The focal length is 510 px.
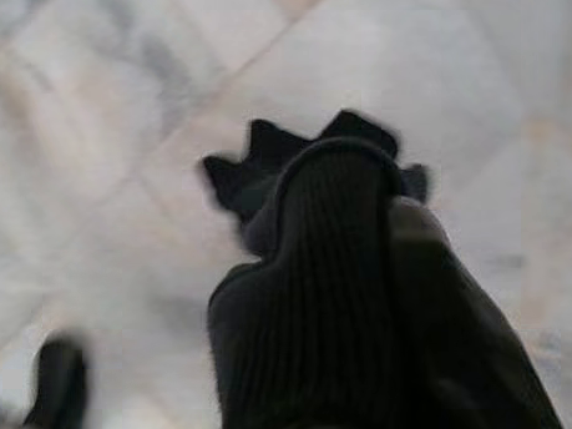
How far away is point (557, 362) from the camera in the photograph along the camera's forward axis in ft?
2.05

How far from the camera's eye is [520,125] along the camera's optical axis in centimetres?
65.8

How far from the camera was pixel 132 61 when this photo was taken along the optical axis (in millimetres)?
680

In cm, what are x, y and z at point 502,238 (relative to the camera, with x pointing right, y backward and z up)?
(27.6, -64.4, -3.1)

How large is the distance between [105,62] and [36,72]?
0.10m

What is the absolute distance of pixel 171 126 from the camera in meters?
0.67

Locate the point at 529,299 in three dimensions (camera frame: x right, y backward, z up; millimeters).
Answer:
(306, -635, -108)

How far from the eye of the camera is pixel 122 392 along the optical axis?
635 millimetres

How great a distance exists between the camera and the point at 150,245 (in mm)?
652

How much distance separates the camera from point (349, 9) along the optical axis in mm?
681

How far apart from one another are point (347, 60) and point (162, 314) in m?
0.41

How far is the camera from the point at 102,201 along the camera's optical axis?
25.99 inches

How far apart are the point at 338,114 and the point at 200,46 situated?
0.676 feet

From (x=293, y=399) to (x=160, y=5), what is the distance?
2.331 feet

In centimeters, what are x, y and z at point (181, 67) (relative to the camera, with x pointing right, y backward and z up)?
(-14.0, -67.6, 19.5)

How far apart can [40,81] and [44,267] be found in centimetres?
25.1

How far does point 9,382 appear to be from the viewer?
2.107 feet

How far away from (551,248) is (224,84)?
0.47 meters
